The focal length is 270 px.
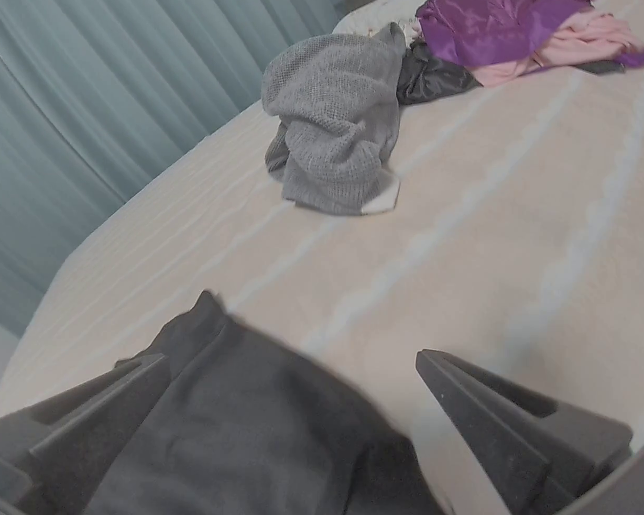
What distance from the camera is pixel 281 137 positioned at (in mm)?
306

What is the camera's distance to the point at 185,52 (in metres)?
0.931

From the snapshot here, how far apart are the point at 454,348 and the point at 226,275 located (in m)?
0.199

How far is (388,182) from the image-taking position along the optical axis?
21.6cm

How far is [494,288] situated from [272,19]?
1491 millimetres

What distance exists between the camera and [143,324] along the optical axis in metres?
0.261

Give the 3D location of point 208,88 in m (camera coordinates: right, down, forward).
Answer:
(-0.531, -0.803, 1.071)

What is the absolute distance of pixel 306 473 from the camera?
4.27 inches

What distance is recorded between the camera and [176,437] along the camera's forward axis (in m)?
0.138

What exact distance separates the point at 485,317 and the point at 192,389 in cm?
17.2

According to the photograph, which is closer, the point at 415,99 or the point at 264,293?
the point at 264,293

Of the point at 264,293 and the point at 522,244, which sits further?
the point at 264,293

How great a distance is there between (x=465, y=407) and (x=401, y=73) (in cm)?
34.5

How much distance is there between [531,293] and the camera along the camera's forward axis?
120 millimetres

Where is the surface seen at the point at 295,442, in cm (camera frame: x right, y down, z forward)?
(-1.1, 9.0, 11.9)

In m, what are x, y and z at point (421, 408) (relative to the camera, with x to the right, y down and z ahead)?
(0.046, 0.069, 0.115)

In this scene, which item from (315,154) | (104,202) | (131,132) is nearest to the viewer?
(315,154)

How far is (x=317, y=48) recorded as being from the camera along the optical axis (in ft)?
0.805

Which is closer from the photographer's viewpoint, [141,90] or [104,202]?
[141,90]

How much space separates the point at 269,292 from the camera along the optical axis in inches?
8.16

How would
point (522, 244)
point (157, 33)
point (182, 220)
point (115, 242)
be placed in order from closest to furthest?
point (522, 244), point (182, 220), point (115, 242), point (157, 33)

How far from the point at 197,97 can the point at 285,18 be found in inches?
23.88

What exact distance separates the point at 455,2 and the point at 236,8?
1.233 meters
